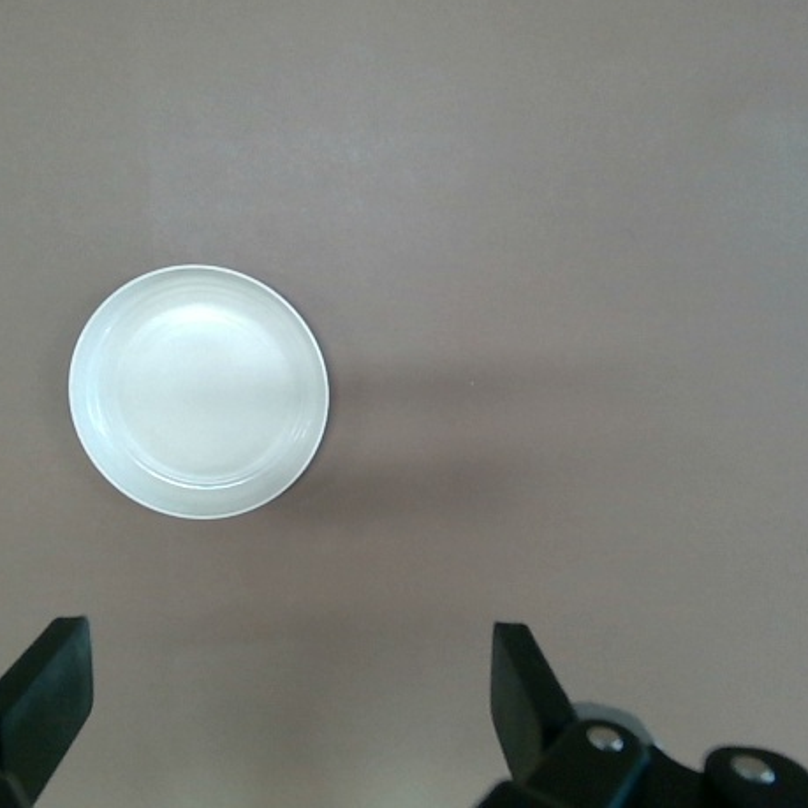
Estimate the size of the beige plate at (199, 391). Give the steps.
True span ≈ 19.9 cm
Edge pixels: (106, 300), (291, 485)
Apparent span = √((291 − 106)² + (485 − 300)²) = 262 px
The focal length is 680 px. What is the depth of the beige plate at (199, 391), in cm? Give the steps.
Depth = focal length × true span / apparent span = 680 × 19.9 / 262 = 51.6 cm
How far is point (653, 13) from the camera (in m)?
0.50
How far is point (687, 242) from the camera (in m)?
0.53
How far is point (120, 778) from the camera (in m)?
0.60
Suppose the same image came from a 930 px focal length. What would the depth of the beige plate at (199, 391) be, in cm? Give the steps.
Depth = focal length × true span / apparent span = 930 × 19.9 / 262 = 70.6 cm
